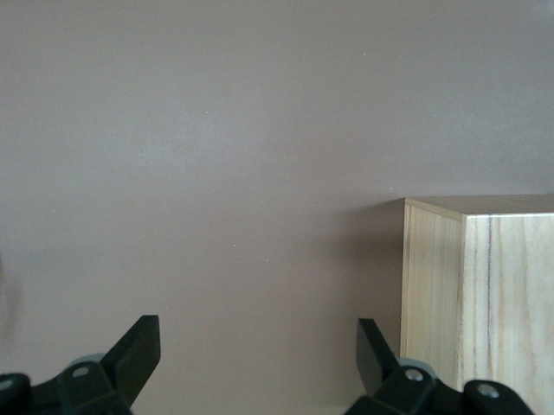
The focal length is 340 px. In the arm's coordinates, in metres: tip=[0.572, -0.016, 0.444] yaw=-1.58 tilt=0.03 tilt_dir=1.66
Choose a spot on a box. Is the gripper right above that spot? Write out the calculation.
Box: pixel (479, 284)
Where the gripper would land: (282, 222)
Offset right in the picture ≈ 0.244 m
Offset up in the picture ≈ -0.054 m
Picture right, in the arm's axes = (cos(yaw), sin(yaw)) = (cos(-1.58), sin(-1.58)) = (-0.009, -1.000)
Picture up, in the arm's axes = (-sin(yaw), cos(yaw)) = (1.000, -0.009)
Move = offset right × picture right + offset up × picture up = 0.244 × (-0.009, -1.000) + (-0.054) × (1.000, -0.009) = (-0.056, -0.244) m
Goal = tip + move = (0.572, -0.016) + (-0.056, -0.244) = (0.516, -0.260) m
Distance to move = √((-0.056)² + (-0.244)²) = 0.250 m
Lined up (within 0.02 m)? 0.250 ≥ 0.02, so no
